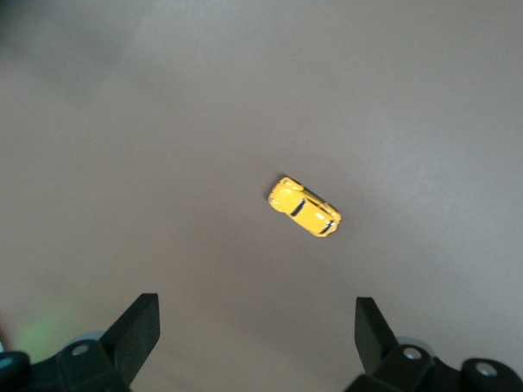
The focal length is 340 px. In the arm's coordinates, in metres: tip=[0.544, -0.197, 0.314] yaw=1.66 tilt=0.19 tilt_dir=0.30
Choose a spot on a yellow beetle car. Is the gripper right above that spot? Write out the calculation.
Yellow beetle car: at (290, 198)
Where the gripper would land: (262, 173)
Offset right in the image ≈ 0.037 m
Offset up in the image ≈ -0.031 m
Image right, in the arm's axes = (cos(yaw), sin(yaw)) = (cos(1.66), sin(1.66)) = (-0.089, 0.996)
Image up, in the arm's axes = (-sin(yaw), cos(yaw)) = (-0.996, -0.089)
Move = offset right × image right + offset up × image up = 0.037 × (-0.089, 0.996) + (-0.031) × (-0.996, -0.089) = (0.028, 0.040) m
Goal = tip + move = (0.544, -0.197) + (0.028, 0.040) = (0.572, -0.157) m
Distance to move = √(0.028² + 0.040²) = 0.049 m
Lined up (within 0.02 m)? 0.049 ≥ 0.02, so no
